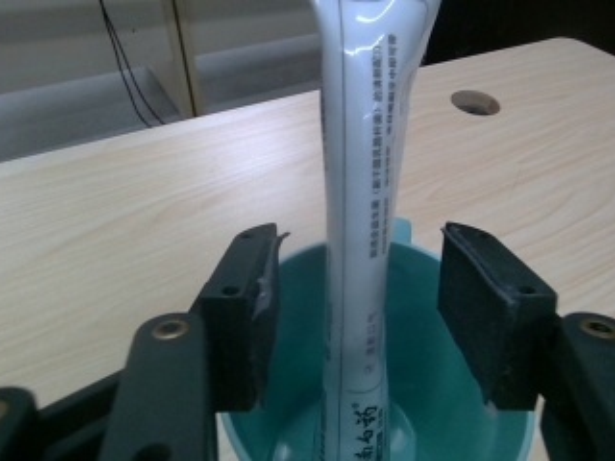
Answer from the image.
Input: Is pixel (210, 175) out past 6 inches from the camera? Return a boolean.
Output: true
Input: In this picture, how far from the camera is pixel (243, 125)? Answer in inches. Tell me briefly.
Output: Maybe 14.5 inches.
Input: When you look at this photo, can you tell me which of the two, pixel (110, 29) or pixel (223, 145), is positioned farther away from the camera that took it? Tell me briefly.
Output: pixel (110, 29)
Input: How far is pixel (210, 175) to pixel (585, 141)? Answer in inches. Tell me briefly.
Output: 13.2 inches
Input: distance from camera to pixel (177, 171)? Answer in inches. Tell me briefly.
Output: Depth: 12.8 inches.
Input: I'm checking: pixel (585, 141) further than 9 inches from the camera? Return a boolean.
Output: true
